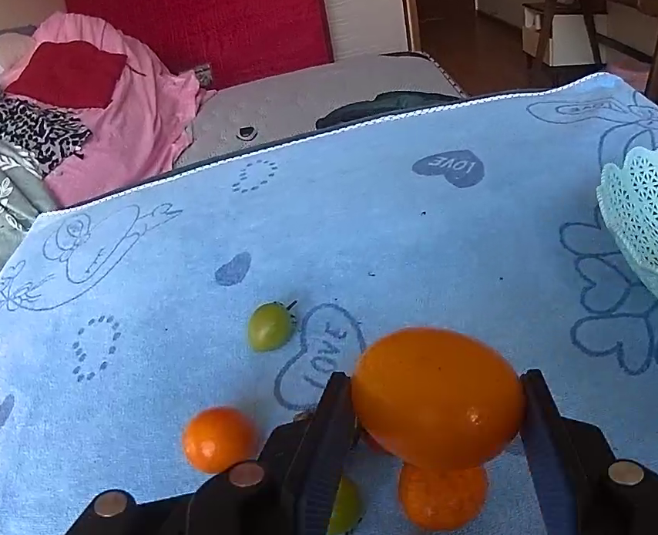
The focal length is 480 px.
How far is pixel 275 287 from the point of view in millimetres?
346

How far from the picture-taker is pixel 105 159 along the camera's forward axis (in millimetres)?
1224

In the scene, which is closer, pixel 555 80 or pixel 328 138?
pixel 328 138

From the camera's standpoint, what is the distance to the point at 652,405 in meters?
0.195

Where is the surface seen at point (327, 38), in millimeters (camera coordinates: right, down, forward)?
(-64, -1456, 2811)

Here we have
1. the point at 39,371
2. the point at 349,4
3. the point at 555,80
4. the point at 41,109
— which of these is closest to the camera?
the point at 39,371

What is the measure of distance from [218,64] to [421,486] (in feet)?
10.098

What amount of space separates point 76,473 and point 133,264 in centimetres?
20.4

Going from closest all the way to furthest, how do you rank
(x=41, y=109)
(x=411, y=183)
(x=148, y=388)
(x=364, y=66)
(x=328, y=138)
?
(x=148, y=388)
(x=411, y=183)
(x=328, y=138)
(x=41, y=109)
(x=364, y=66)

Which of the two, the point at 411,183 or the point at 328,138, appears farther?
the point at 328,138

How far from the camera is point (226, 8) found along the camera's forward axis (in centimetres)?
262.7

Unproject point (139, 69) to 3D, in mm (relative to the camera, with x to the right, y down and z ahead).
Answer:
(-830, -796, 1751)

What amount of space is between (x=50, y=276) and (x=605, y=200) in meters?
0.494

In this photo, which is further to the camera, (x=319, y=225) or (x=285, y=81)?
(x=285, y=81)

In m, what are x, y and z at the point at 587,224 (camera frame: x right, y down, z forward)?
(0.191, -0.032, 0.314)

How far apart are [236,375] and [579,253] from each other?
243 millimetres

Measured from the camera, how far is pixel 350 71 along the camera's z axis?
1989mm

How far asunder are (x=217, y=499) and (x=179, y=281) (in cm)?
31.9

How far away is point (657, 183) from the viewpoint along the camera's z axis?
0.924 feet

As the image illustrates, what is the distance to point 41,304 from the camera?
395 mm

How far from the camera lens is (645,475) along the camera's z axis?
0.211ft

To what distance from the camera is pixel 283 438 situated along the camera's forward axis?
96 millimetres

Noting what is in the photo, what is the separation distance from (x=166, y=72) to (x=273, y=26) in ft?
3.013
